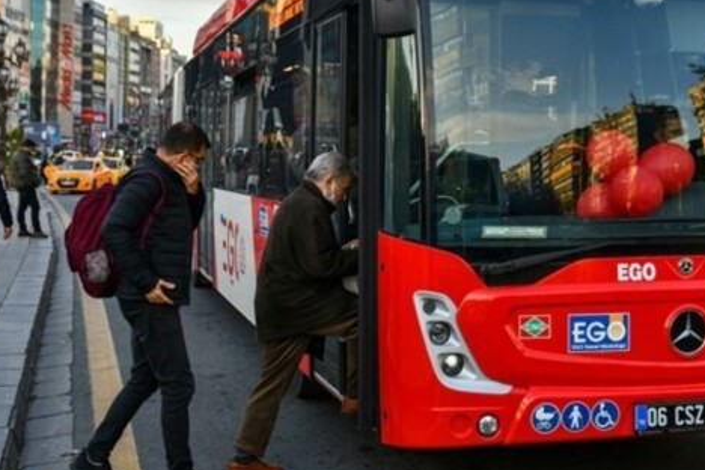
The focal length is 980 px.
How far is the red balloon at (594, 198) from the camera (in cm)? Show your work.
Edges: (575, 209), (617, 209)
Physical size ~ 17.6 cm
Size in the image = 617 - 575 = 42 px
Distance = focal length * physical size / size in the image = 980 * 17.6 / 42 = 410.7 cm
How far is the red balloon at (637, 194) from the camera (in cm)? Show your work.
Edges: (610, 191), (663, 192)
Physical size ~ 23.1 cm
Size in the image = sqrt((663 - 610)**2 + (192 - 191)**2) = 53 px
Distance = focal length * physical size / size in the image = 980 * 23.1 / 53 = 427.1 cm
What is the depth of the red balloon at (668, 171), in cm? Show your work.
Edges: (651, 146), (685, 188)
Physical size ~ 23.6 cm
Size in the image = sqrt((685 - 651)**2 + (188 - 146)**2) = 54 px
Distance = focal length * physical size / size in the image = 980 * 23.6 / 54 = 428.3 cm
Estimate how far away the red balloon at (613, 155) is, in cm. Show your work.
Edges: (606, 129), (606, 179)
Physical size ~ 21.6 cm
Size in the image = 179 - 129 = 50 px
Distance = focal length * physical size / size in the image = 980 * 21.6 / 50 = 423.4 cm
